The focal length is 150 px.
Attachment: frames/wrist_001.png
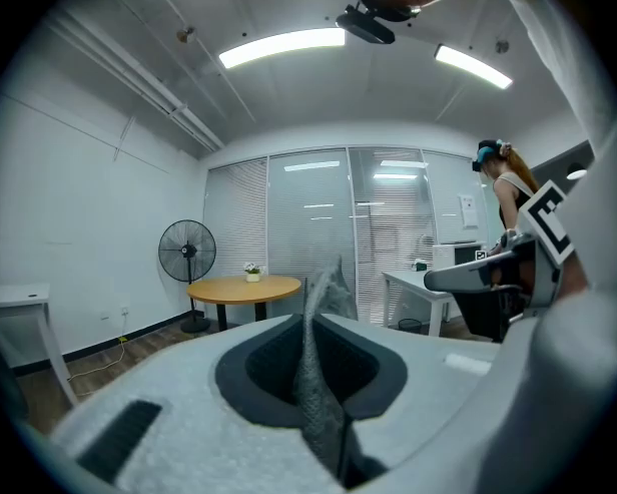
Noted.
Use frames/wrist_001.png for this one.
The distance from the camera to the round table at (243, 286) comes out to 1.2 m.
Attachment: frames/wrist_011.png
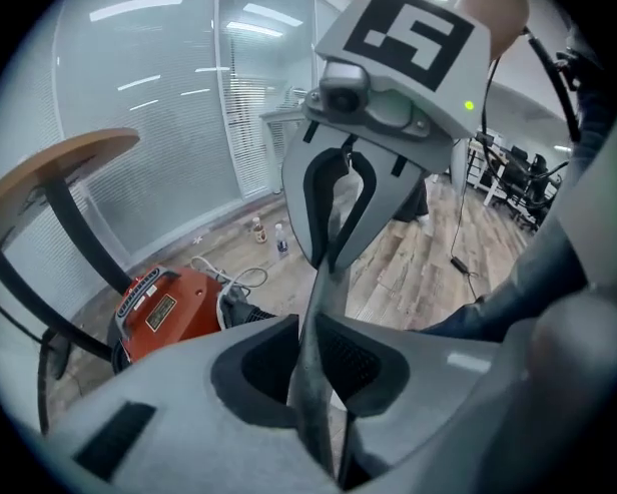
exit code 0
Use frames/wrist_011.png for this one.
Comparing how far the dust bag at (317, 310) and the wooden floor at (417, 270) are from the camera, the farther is the wooden floor.
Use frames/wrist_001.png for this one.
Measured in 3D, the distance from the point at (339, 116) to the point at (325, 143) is 0.6 m.
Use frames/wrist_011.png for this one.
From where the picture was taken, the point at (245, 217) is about 1.2 m away.
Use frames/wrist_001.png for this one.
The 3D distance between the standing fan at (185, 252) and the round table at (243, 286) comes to 1.1 m.
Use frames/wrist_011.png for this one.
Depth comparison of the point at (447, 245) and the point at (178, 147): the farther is the point at (447, 245).
